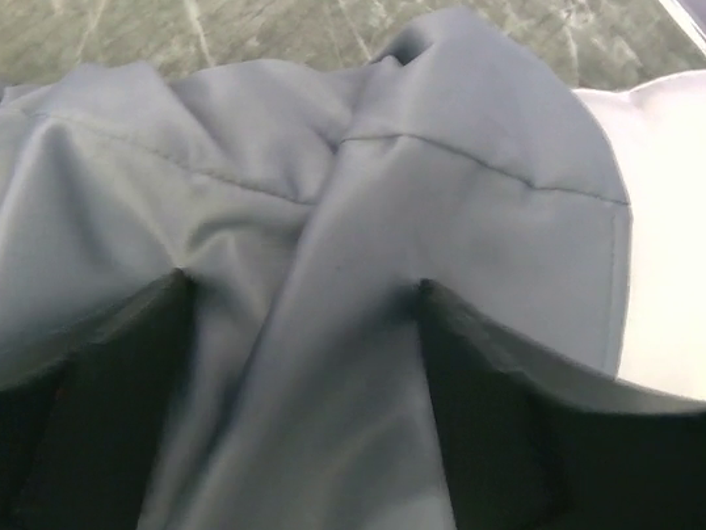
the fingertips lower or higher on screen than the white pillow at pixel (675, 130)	Lower.
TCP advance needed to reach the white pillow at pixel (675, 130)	0.079 m.
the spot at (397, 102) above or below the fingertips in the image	Above.
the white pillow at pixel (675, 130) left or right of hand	Right.
